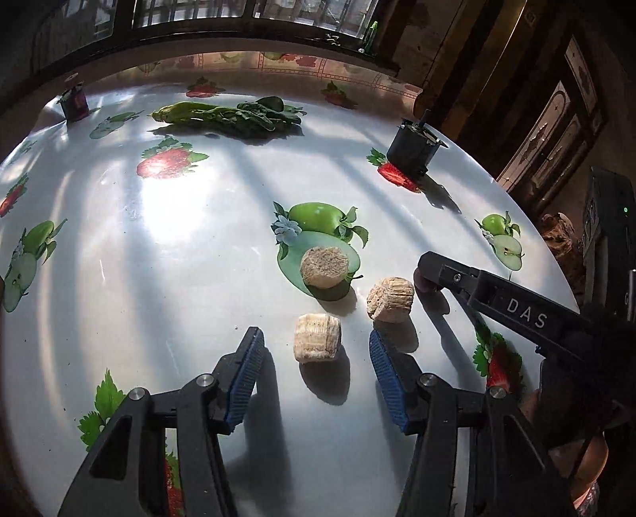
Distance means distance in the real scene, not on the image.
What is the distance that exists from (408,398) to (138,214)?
0.653 ft

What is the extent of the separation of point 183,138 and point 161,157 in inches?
1.72

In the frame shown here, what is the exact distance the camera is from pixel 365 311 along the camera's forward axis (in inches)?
5.96

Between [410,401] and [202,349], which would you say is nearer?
[410,401]

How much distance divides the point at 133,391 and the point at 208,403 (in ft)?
0.10

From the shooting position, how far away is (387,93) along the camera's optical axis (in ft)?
1.40

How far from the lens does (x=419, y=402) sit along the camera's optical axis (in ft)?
0.21

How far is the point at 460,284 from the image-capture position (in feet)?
0.42

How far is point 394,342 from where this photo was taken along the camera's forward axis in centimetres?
14.3

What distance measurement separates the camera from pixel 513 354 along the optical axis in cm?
16.1

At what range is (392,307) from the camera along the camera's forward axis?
13.3cm

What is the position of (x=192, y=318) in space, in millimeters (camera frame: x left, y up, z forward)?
(68, -28, 119)

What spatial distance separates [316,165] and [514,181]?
9.709 ft

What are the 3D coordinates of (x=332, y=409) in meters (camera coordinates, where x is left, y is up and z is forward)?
(-0.008, -0.073, 0.112)

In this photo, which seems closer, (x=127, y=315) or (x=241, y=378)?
(x=241, y=378)

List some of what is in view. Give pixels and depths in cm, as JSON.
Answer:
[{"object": "beige chunk", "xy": [317, 337], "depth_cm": 11.0}, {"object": "fruit-print tablecloth", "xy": [119, 246], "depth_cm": 12.6}]

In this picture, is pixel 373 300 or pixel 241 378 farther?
pixel 373 300

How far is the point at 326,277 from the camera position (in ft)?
0.46
